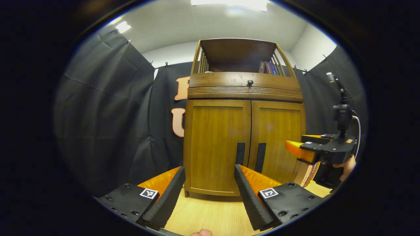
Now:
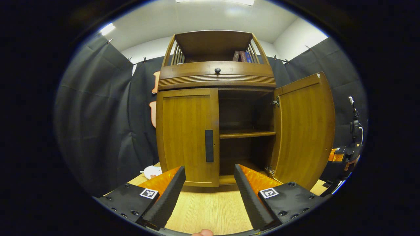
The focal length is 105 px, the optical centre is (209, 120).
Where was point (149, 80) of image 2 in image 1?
[171, 86]
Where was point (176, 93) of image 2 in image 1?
[208, 103]
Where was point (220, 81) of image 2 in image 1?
[252, 93]
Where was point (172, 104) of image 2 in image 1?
[203, 113]
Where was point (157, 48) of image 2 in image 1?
[178, 54]
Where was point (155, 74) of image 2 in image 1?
[178, 80]
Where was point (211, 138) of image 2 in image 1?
[243, 151]
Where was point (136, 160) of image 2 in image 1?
[151, 164]
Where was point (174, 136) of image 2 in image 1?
[203, 147]
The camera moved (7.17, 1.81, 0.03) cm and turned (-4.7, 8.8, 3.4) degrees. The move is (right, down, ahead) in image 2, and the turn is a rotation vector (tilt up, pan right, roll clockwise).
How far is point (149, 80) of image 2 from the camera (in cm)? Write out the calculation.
Match in image 1: (171, 86)
Lens distortion: too large to triangulate
Depth by eye ≈ 103.5 cm
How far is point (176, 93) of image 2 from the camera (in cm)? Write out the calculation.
Match in image 1: (208, 103)
Lens distortion: too large to triangulate
Depth by eye ≈ 46.4 cm
